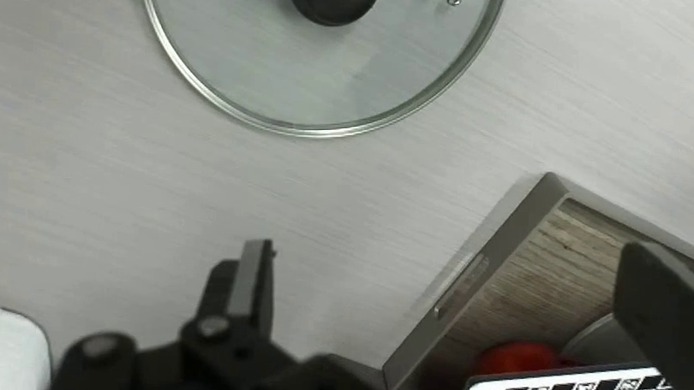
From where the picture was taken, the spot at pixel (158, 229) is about 51.0 centimetres away.
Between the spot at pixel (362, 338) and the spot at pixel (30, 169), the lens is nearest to the spot at pixel (30, 169).
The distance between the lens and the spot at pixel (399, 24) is 44.4 centimetres.
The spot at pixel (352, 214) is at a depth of 52.7 centimetres.
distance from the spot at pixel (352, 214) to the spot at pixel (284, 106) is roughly 11.4 centimetres
